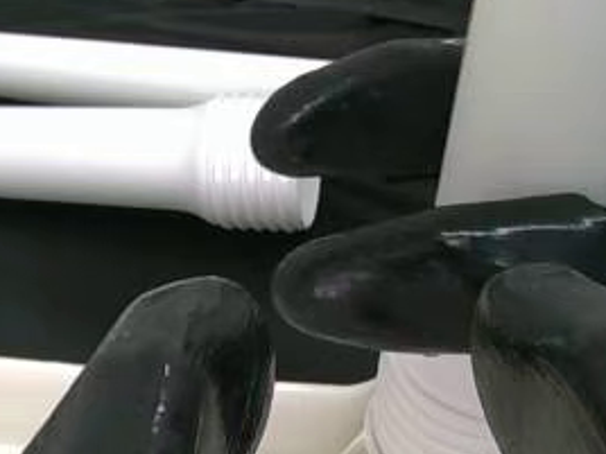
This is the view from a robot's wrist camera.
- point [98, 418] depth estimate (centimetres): 6.8
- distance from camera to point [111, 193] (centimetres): 34.9
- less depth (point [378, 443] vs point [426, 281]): point [426, 281]
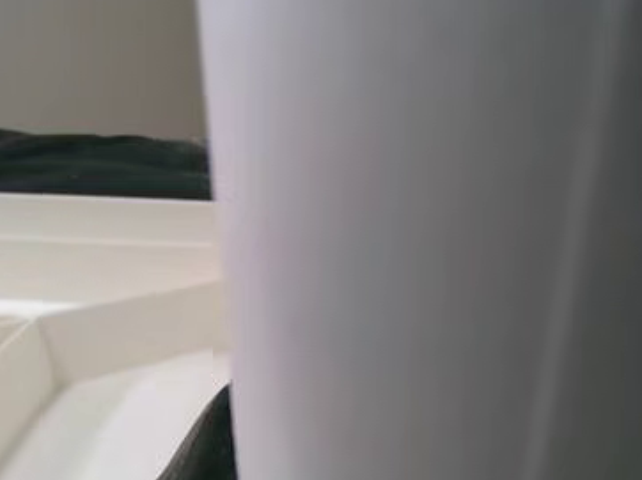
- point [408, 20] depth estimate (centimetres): 4.9
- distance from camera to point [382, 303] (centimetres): 5.4
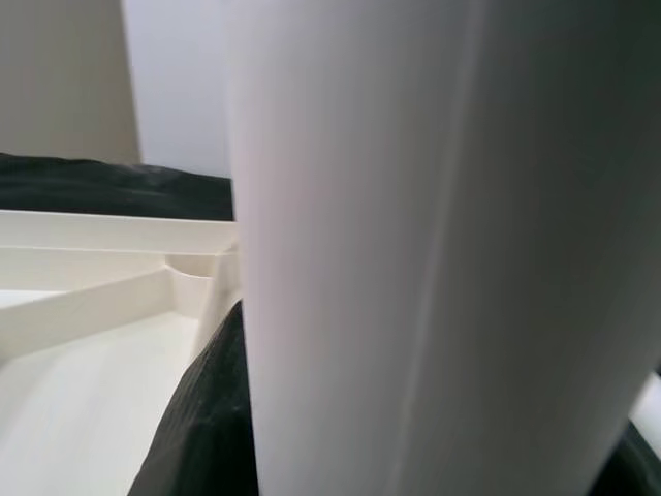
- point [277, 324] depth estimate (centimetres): 6.4
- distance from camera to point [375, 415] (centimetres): 6.2
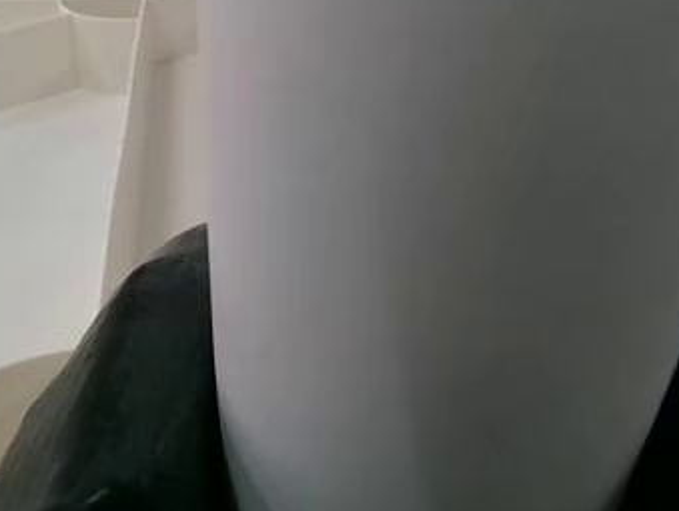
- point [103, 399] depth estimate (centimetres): 6.2
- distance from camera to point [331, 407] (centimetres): 5.6
